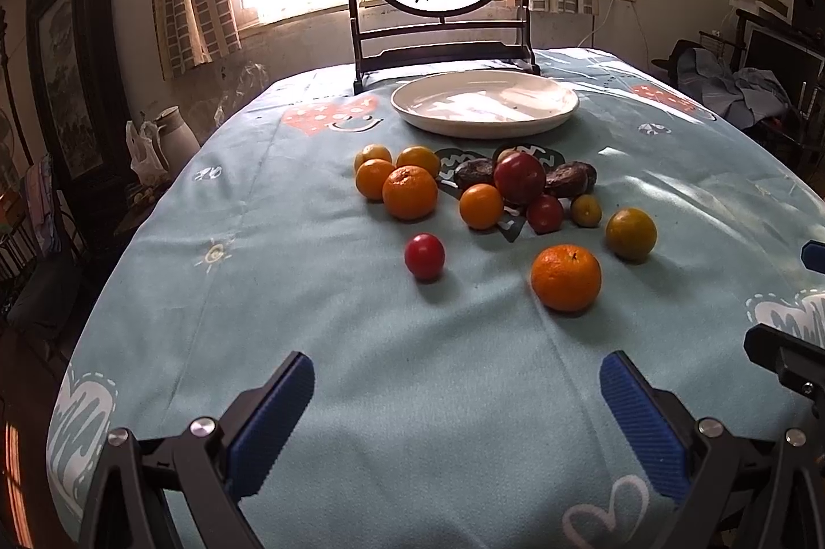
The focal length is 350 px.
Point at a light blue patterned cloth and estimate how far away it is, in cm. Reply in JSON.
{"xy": [457, 469], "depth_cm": 13.8}
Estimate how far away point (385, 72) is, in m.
0.68
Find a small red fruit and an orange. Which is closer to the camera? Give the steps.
Small red fruit: pixel (426, 250), depth ≈ 23.1 cm
Orange: pixel (565, 275), depth ≈ 19.8 cm
Comparison: 19.8 < 23.1
Closer to the camera: orange
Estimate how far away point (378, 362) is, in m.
0.19
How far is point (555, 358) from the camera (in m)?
0.19
